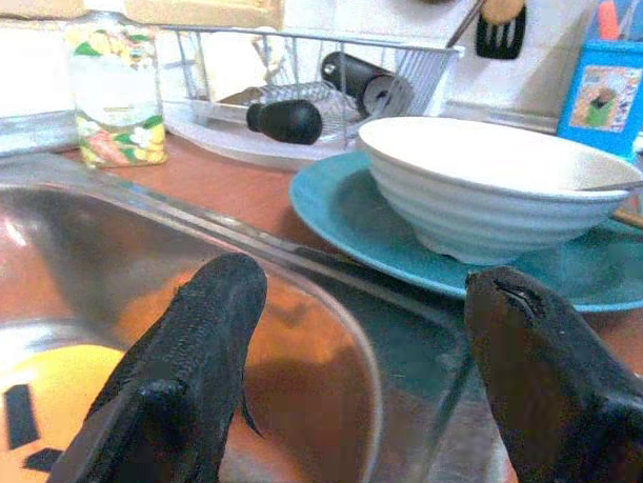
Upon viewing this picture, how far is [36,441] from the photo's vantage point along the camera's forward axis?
29.3 cm

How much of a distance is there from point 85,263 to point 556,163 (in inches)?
14.54

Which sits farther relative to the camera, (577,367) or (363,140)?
(363,140)

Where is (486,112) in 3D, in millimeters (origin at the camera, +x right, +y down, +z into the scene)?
(287, -225, 735)

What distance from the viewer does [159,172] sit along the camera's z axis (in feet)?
1.326

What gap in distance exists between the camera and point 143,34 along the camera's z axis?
374 millimetres

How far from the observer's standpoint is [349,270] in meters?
0.249

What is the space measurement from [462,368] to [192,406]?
0.151 m

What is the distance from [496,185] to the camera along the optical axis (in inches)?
7.36

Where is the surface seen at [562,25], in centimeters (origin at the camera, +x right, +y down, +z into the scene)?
(37.4, -33.5, 65.3)

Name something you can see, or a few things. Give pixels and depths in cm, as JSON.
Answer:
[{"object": "black-handled utensil", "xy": [286, 120], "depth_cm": 41.0}]

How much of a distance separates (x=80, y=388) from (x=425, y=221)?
0.970ft

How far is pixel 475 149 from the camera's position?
0.326m

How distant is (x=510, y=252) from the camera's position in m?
0.231

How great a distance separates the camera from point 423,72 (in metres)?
0.587

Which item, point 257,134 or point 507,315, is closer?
point 507,315

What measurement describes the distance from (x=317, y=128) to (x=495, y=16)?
1.415 ft

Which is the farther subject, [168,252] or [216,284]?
[168,252]
